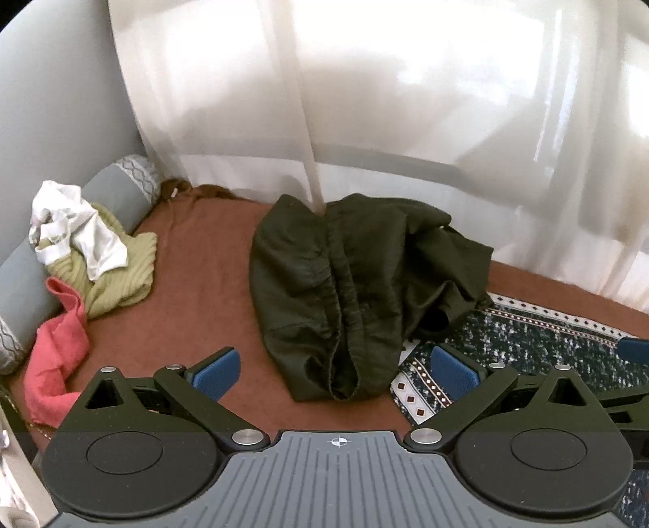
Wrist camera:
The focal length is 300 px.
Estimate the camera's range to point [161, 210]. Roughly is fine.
618 mm
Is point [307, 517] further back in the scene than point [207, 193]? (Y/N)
N
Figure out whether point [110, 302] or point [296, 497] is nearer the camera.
Point [296, 497]
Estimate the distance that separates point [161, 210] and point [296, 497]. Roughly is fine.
724 mm
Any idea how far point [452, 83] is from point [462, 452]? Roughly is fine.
406 mm
